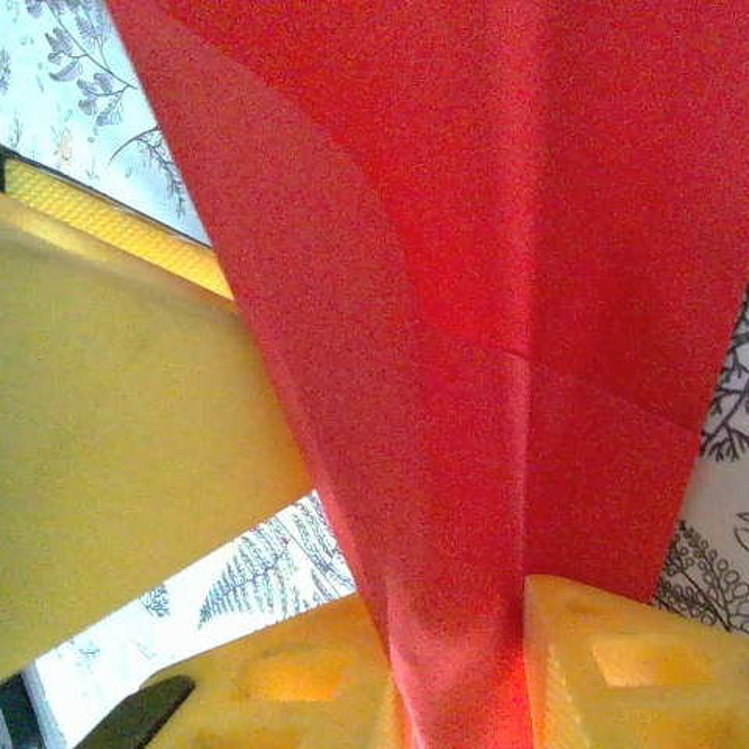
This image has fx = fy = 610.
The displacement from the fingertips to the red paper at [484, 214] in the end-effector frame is 0.2 cm to the right, 5.5 cm up and 2.3 cm forward.
